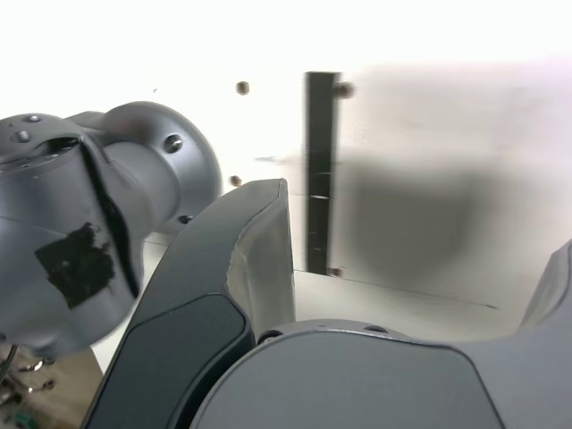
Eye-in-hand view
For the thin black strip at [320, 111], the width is 0.7 inches.
